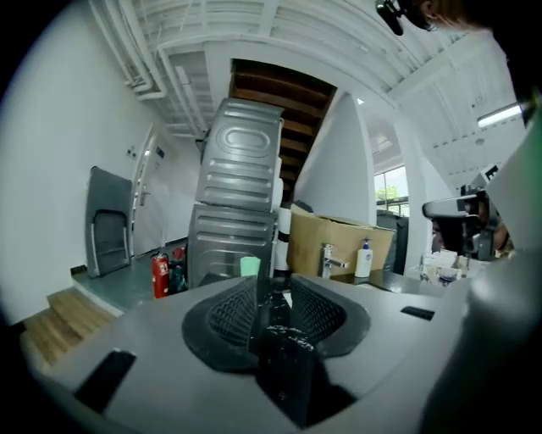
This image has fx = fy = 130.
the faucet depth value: 0.49 m.
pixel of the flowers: No flowers in view.
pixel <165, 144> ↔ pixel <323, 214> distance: 2.85 m.
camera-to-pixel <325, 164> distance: 1.64 m.
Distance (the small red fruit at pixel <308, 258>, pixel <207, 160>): Not in view.
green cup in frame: Yes.
